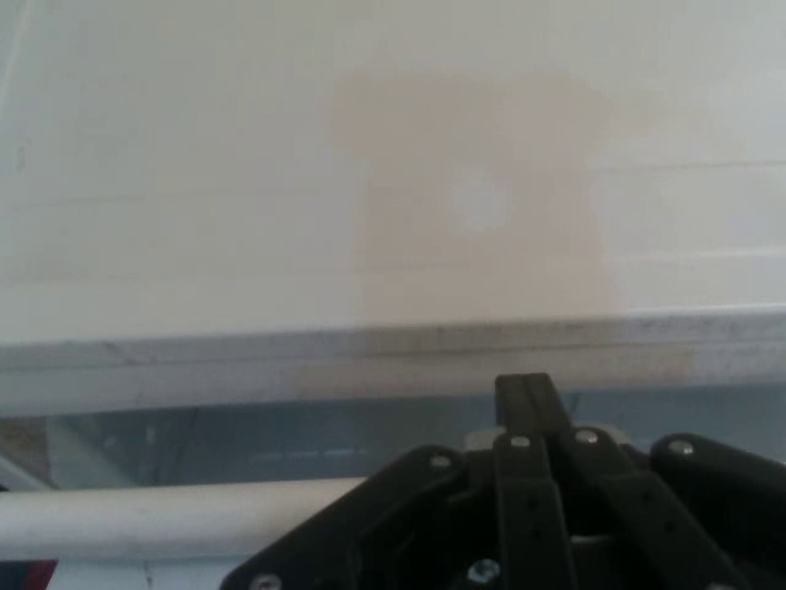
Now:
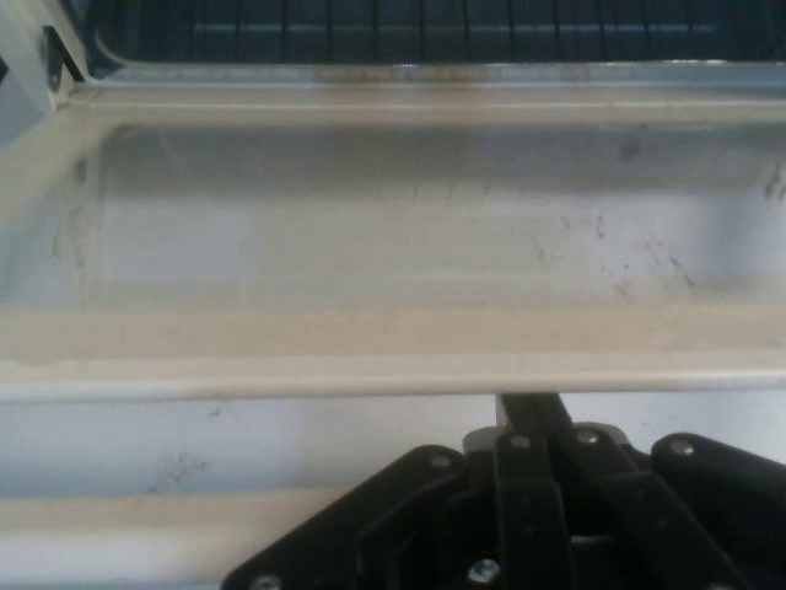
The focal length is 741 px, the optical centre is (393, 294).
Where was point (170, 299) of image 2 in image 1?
out of view
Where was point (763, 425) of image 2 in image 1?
out of view
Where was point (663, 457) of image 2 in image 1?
on the gripper
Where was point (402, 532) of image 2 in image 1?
on the gripper
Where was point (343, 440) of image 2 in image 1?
out of view
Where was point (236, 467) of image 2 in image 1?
out of view
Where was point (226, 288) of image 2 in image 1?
out of view
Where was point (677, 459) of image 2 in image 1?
on the gripper
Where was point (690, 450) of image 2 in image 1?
on the gripper
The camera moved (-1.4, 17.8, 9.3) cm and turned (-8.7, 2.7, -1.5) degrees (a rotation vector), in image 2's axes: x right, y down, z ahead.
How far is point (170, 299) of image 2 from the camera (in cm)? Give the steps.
Same point in image 1: out of view, so can't triangulate
Depth by eye ≈ 37.8 cm
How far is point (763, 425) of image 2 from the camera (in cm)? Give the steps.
Same point in image 1: out of view, so can't triangulate
Depth by eye ≈ 35.0 cm
